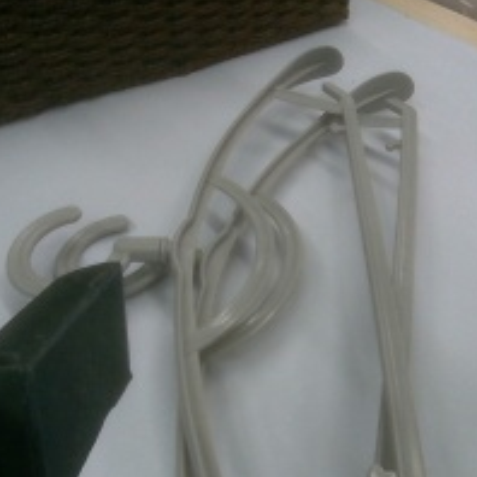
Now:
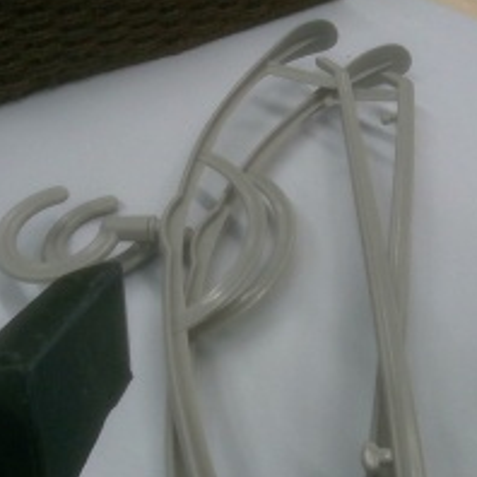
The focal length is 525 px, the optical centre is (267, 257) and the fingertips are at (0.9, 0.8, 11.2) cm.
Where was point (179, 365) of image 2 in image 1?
[191, 386]
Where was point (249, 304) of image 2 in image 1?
[257, 327]
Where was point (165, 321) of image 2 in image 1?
[176, 342]
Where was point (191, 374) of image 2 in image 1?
[202, 395]
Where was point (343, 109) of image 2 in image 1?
[348, 134]
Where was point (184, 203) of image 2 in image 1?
[194, 225]
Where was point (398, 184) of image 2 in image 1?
[402, 209]
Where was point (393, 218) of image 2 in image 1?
[397, 242]
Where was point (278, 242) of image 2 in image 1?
[285, 264]
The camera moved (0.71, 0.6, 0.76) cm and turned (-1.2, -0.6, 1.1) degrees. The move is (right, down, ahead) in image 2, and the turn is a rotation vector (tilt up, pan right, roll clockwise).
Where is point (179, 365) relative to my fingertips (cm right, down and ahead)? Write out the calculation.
Match in image 1: (191, 386)
Lens distortion: small
With the camera's turn undone = (191, 386) rotated by (1.2, 0.6, -1.1) degrees = (199, 376)
Shift in x = 199 − 179 = 20 px
Pixels from centre = 199 − 267 = -68 px
Depth = (focal length × move right − pixels from centre × move ahead) ÷ shift = (525 × 0.71 − (-68) × 0.76) ÷ 20 = (372.75 − (-51.68)) ÷ 20 = 424.43 ÷ 20 = 21.2 cm
Right of the camera = (x − centre x) × depth ÷ focal length = (179 − 267) × 21.2 ÷ 525 = -3.6 cm
Down from the camera = (y − centre y) × depth ÷ focal length = (365 − 257) × 21.2 ÷ 525 = 4.4 cm
From the fingertips = (right, down, depth) − fingertips = (-3.6, 4.4, 21.2) − (0.9, 0.8, 11.2) = (-4.5, 3.6, 10.0) cm
Between the fingers? no
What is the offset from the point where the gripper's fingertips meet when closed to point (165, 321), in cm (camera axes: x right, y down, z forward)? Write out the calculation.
Match in image 1: (176, 342)
Lens distortion: small, but the point shifts too little to triangulate reliably
Depth ≈ 22.3 cm
Right of the camera = (x − centre x) × depth ÷ focal length = (165 − 267) × 22.3 ÷ 525 = -4.3 cm
Down from the camera = (y − centre y) × depth ÷ focal length = (321 − 257) × 22.3 ÷ 525 = 2.7 cm
From the fingertips = (right, down, depth) − fingertips = (-4.3, 2.7, 22.3) − (0.9, 0.8, 11.2) = (-5.2, 1.9, 11.1) cm
Between the fingers? no
